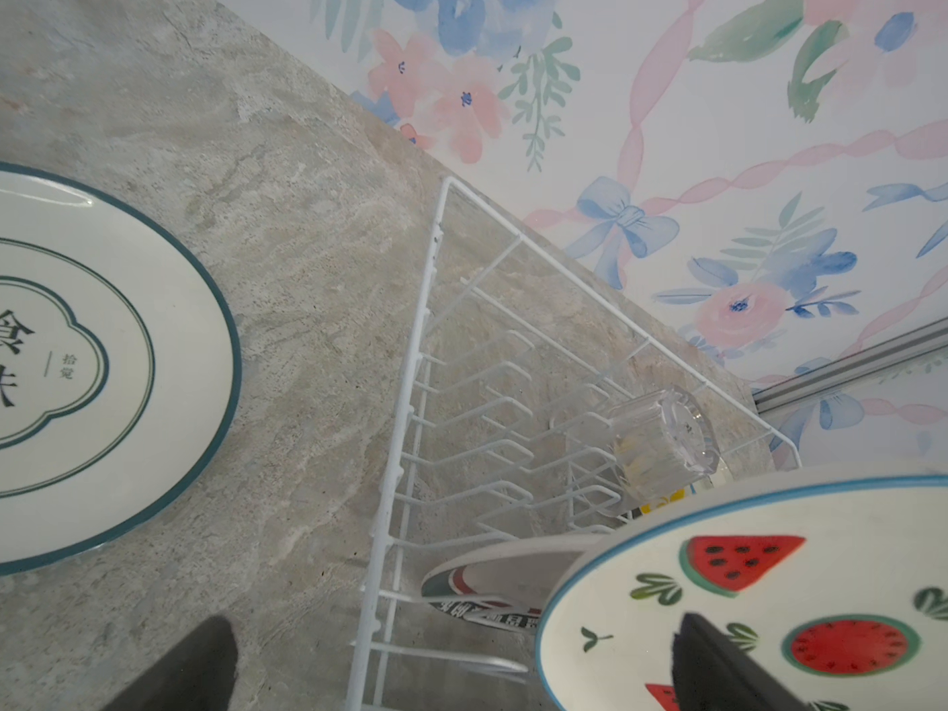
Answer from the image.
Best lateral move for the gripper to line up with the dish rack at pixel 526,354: right.
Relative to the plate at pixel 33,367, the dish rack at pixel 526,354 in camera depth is farther.
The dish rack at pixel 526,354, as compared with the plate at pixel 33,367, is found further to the right in the image.
